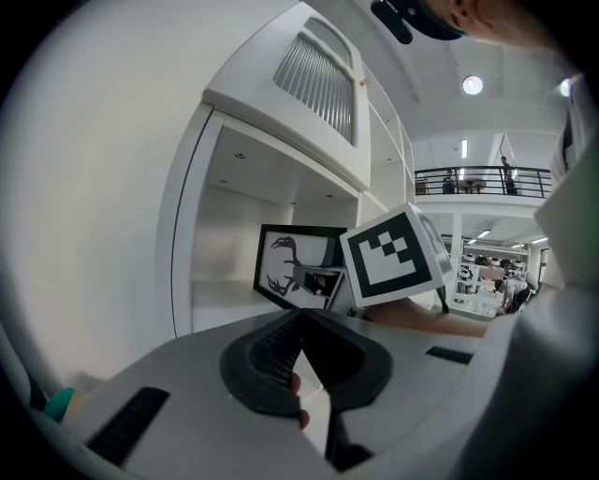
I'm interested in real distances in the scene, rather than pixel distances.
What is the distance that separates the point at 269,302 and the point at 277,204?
27.5cm

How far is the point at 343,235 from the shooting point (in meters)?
0.12

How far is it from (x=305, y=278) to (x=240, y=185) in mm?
243

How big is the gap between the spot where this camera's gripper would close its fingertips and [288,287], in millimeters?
129

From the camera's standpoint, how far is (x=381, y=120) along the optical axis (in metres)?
0.36

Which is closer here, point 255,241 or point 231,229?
point 231,229

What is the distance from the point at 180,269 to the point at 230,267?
0.826 ft

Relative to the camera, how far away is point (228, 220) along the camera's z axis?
32.9 centimetres

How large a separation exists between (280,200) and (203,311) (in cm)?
30.5

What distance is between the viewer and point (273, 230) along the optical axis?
27.2 cm

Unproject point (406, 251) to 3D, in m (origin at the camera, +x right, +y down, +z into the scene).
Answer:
(0.074, 0.009, 0.085)

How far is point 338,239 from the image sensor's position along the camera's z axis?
19.5 cm

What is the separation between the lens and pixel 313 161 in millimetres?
186

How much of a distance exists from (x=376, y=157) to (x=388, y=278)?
0.70 metres

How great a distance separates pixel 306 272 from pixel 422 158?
6067 millimetres

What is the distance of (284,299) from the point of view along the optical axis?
0.23 m

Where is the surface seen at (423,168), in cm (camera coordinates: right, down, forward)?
(413.3, -240.1, 358.0)

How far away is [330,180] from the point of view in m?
0.22

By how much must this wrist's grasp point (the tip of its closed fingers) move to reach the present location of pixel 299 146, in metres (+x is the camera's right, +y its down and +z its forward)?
(-0.011, -0.174, 0.055)

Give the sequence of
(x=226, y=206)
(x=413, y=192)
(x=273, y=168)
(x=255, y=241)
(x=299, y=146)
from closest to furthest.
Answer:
(x=299, y=146) → (x=273, y=168) → (x=226, y=206) → (x=255, y=241) → (x=413, y=192)

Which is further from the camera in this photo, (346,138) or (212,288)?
(212,288)

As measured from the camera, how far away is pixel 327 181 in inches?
8.70

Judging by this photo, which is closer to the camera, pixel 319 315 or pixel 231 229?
pixel 319 315

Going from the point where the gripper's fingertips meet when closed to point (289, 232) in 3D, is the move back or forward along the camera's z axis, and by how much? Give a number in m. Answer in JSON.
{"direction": "forward", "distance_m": 0.138}

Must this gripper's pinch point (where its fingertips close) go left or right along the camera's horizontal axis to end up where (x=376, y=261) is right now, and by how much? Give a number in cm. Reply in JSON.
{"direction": "right", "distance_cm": 4.9}

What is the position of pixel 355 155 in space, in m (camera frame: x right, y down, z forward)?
(0.098, -0.152, 0.224)

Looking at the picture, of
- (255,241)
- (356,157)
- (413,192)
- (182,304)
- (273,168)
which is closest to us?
(182,304)
